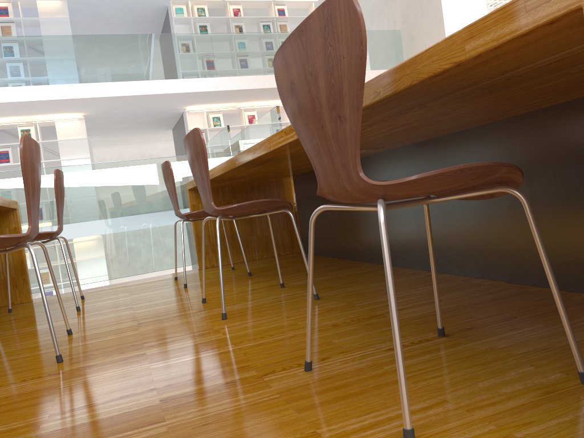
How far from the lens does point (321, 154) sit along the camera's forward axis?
97cm

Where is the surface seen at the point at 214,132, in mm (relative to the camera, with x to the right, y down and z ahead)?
(-1935, -2147, 12570)

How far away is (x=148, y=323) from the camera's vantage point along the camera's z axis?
75.2 inches

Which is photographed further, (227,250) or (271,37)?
(271,37)

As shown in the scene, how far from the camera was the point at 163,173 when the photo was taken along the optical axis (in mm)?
2852

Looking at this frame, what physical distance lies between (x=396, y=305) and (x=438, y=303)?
1.64ft

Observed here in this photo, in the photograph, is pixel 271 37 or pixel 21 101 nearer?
pixel 21 101

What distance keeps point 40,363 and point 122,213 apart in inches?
75.7

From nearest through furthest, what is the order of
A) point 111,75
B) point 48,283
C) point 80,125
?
point 48,283 < point 111,75 < point 80,125

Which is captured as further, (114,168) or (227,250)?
(227,250)

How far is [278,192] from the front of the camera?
12.1ft

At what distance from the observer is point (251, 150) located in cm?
189

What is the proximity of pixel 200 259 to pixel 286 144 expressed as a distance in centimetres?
211

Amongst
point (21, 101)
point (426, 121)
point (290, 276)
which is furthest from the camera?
point (21, 101)

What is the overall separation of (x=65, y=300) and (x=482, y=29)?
2.76m

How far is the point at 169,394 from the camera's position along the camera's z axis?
111 cm

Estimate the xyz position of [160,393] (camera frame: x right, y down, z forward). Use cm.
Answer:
(-29, 39, 112)

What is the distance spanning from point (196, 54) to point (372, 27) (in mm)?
4305

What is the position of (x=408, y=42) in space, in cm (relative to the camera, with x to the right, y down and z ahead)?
(216, -328, 941)

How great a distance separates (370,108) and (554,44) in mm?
405

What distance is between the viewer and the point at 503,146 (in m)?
1.69

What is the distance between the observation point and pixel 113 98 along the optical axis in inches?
310

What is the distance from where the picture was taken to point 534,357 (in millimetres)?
1032
